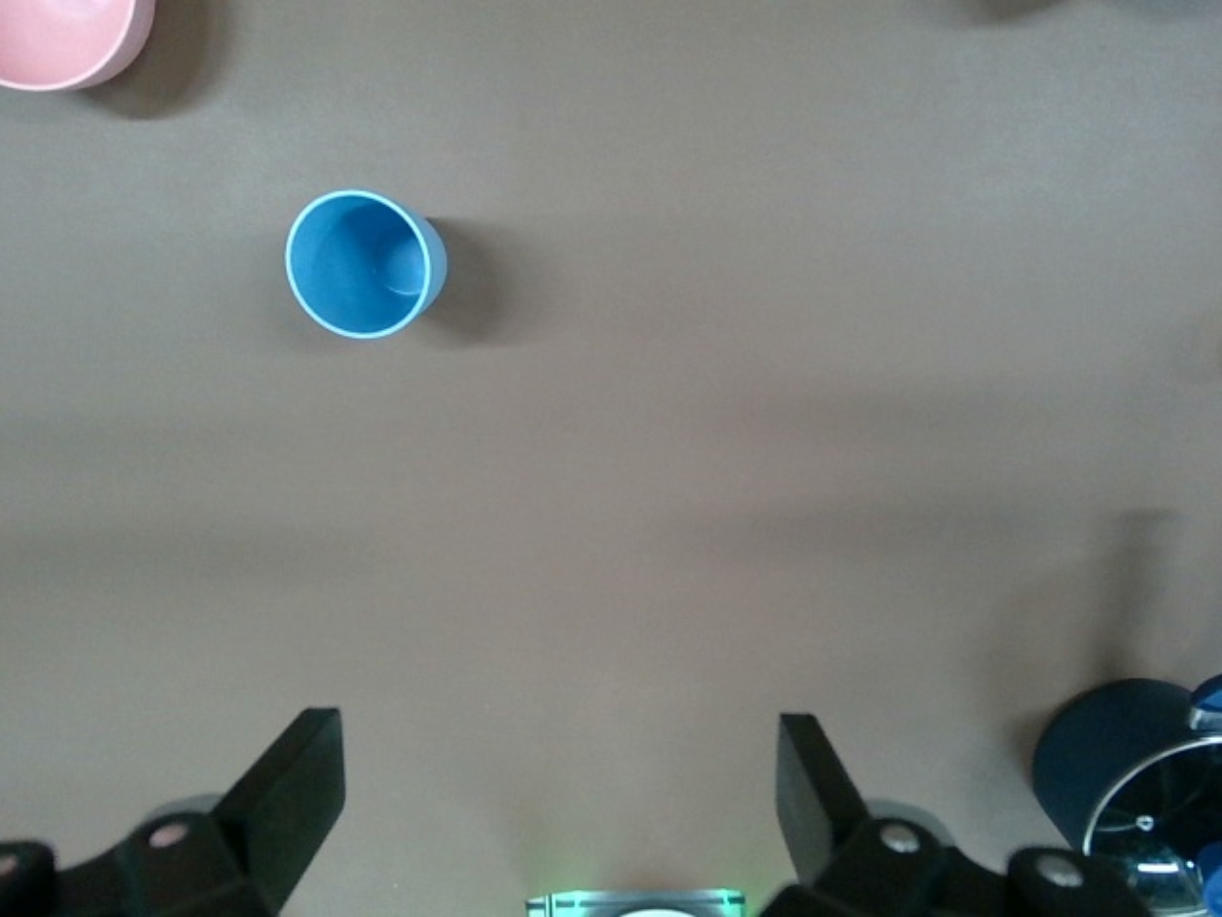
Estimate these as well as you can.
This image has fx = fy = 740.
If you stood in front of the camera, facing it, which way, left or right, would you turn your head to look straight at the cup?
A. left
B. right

B. right

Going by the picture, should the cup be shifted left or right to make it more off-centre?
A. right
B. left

B. left

